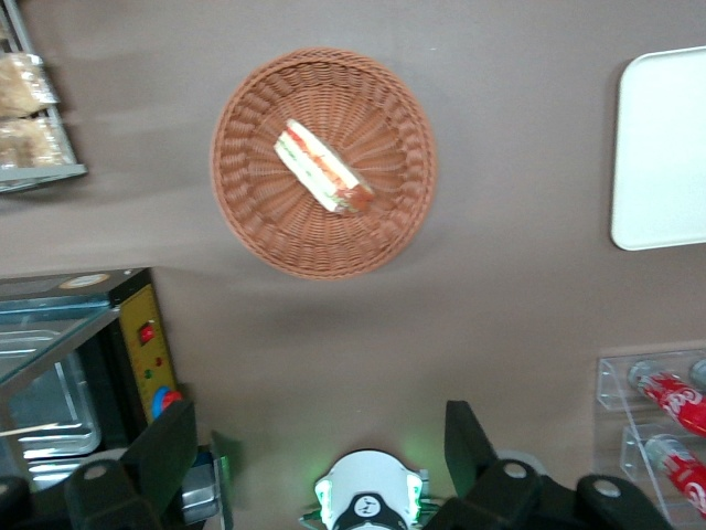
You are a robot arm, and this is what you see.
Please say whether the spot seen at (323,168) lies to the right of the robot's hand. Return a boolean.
False

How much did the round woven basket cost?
Can't tell from the photo.

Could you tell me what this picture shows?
It shows a grey surface with a wrapped sandwich-like item in a round wicker basket, surrounded by a white tray, red cans in a clear rack, a black and yellow appliance, packaged food on a rack and a small white device with green lights, with dark gripper parts at the bottom edge.

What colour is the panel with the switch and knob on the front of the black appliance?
The panel is yellow.

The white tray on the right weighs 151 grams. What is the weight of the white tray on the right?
151 grams.

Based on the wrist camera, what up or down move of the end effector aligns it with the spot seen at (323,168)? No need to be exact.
Up: 0.11 meters.

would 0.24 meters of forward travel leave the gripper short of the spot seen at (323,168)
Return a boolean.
True

